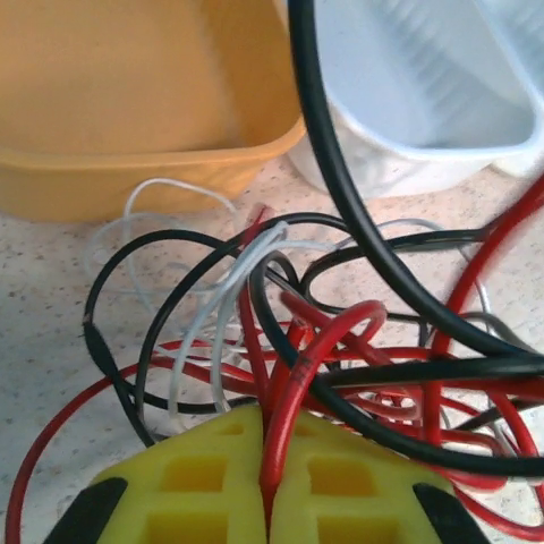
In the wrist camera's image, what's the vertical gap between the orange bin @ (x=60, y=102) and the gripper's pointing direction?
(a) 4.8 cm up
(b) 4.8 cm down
(a) 4.8 cm up
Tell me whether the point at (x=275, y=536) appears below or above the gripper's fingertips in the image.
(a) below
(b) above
(a) below
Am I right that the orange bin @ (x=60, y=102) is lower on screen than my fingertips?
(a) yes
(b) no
(b) no
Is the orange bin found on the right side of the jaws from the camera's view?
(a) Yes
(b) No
(b) No
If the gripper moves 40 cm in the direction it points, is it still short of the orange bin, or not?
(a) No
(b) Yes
(a) No
